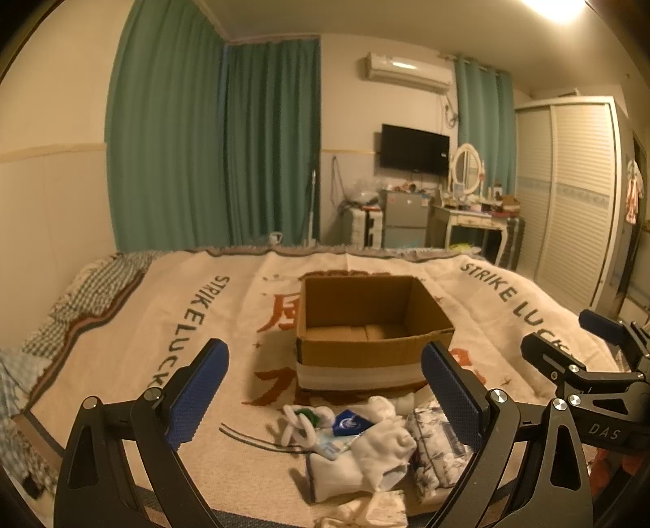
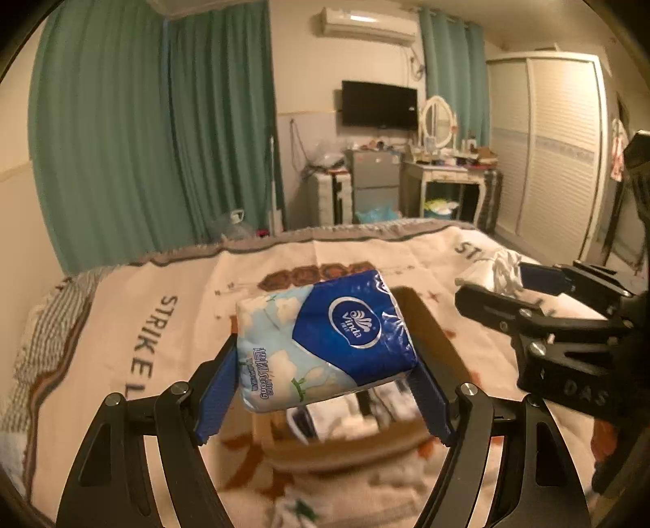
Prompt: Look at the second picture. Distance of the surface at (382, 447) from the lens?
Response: 0.20 meters

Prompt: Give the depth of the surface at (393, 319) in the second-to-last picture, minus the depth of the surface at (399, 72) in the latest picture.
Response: -1.19 meters

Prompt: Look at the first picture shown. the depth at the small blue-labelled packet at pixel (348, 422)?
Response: 0.28 meters

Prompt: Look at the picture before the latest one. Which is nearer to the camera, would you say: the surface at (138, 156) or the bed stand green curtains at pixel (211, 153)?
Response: The surface at (138, 156)

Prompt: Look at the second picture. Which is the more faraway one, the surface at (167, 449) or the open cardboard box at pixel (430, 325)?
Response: The open cardboard box at pixel (430, 325)

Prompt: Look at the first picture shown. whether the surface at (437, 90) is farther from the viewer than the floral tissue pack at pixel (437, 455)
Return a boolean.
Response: True

